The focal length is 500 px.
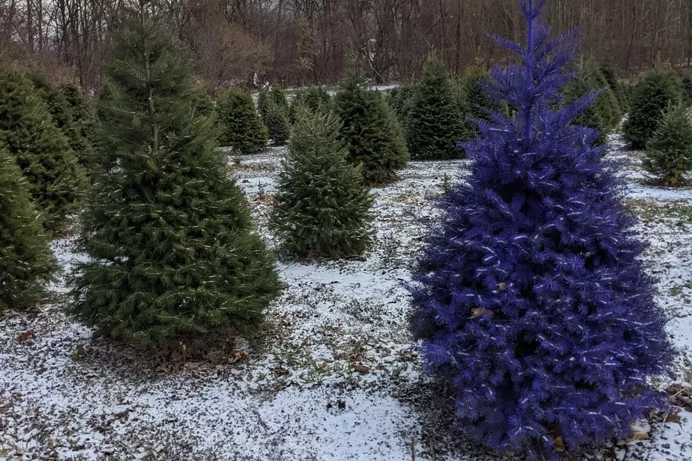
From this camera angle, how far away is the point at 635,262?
8.75ft

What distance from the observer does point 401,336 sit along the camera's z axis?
14.1ft

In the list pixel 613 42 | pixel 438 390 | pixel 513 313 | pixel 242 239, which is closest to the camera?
pixel 513 313

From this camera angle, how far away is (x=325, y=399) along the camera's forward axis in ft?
11.2

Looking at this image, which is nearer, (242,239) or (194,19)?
(242,239)

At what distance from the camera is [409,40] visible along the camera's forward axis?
39.2m

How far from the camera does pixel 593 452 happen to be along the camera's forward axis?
270cm

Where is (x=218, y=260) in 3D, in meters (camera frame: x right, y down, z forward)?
(-0.94, 0.22, 3.67)

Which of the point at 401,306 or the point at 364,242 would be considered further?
the point at 364,242

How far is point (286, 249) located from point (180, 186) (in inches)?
111

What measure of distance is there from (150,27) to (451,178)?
282 inches

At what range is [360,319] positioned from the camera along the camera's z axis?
4664mm

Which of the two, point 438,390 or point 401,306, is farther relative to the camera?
point 401,306

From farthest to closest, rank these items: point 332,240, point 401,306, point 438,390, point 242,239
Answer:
point 332,240 → point 401,306 → point 242,239 → point 438,390

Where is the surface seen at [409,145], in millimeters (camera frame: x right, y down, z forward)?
(1674, -2238, 13039)

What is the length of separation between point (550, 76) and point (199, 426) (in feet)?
9.54

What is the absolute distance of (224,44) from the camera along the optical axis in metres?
30.2

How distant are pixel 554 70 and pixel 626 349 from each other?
4.72ft

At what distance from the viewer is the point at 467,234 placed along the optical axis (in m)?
2.55

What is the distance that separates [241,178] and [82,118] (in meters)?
4.37

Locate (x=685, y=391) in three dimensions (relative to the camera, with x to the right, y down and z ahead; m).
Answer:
(2.17, 1.03, 3.19)

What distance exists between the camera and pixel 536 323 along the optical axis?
2428 millimetres

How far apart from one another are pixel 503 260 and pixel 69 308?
132 inches
